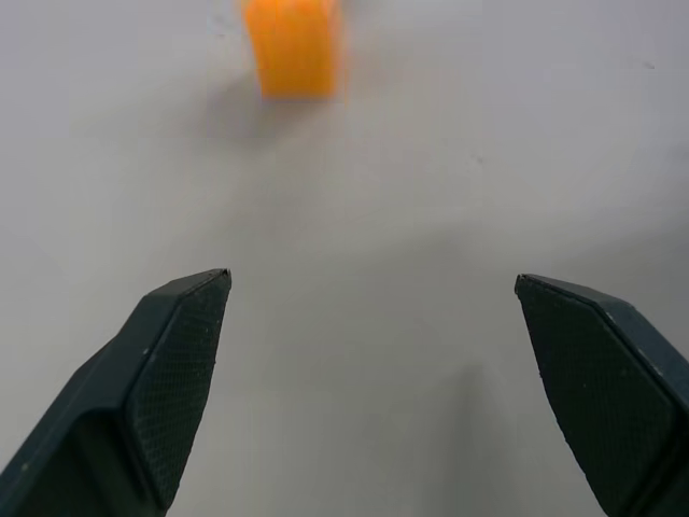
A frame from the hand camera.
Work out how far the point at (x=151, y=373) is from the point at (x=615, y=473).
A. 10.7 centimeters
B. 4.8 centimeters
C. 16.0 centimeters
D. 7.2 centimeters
D
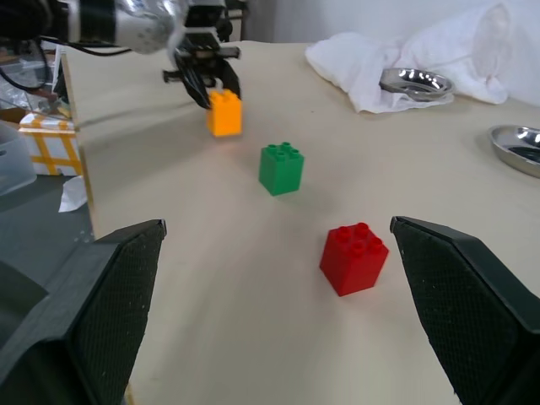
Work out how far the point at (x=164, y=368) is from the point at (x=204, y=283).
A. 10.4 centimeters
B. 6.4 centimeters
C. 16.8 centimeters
B
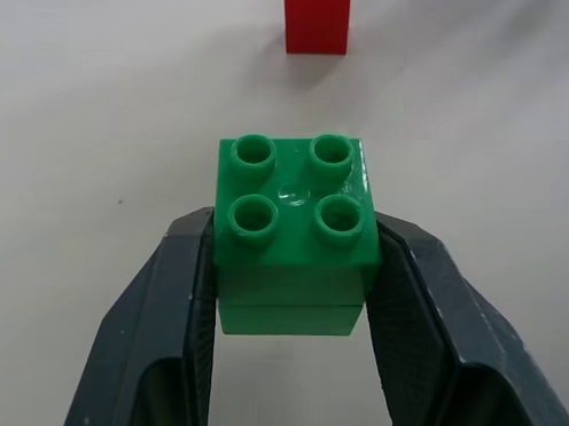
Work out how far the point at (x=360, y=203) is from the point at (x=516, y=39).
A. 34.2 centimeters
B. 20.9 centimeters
B
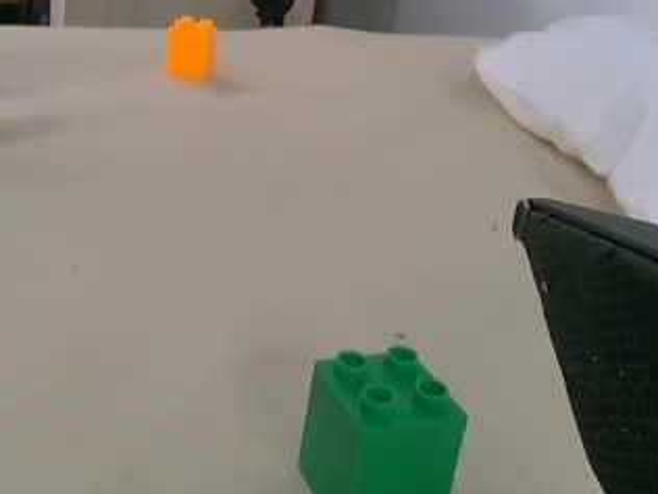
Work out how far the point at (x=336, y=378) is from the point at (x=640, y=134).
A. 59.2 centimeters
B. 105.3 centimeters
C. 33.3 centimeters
C
